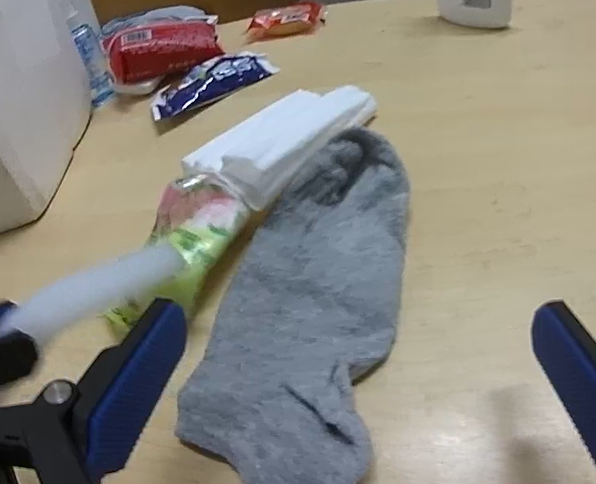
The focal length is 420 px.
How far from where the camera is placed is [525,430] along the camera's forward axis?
11.8cm

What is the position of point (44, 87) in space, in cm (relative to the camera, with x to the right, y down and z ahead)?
(-22.1, -11.9, 28.8)

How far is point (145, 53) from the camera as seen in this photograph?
13.54 inches

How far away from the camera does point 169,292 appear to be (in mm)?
171

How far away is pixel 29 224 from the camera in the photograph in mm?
277

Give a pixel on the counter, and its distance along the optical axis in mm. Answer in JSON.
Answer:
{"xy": [595, 163], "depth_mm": 186}

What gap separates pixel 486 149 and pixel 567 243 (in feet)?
0.258

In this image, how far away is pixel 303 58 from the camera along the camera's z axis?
34.8cm

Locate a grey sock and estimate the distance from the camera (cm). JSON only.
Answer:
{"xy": [317, 305], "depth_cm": 17.0}

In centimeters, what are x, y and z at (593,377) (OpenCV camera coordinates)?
(6.1, 3.2, 7.0)

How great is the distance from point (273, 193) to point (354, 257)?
0.049m

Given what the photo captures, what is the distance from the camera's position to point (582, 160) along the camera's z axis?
19.0cm

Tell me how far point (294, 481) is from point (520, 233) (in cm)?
14.3

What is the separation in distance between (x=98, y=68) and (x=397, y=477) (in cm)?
43.9

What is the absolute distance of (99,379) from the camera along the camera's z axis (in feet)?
0.267

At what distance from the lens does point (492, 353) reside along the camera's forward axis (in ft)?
0.463

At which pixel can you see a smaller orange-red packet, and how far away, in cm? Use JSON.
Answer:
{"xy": [286, 20], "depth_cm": 38.7}

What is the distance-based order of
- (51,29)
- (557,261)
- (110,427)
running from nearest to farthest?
(110,427)
(557,261)
(51,29)

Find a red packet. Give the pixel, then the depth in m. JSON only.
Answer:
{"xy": [161, 47], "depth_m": 0.348}

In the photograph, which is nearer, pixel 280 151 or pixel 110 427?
pixel 110 427

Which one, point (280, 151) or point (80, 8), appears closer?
point (280, 151)
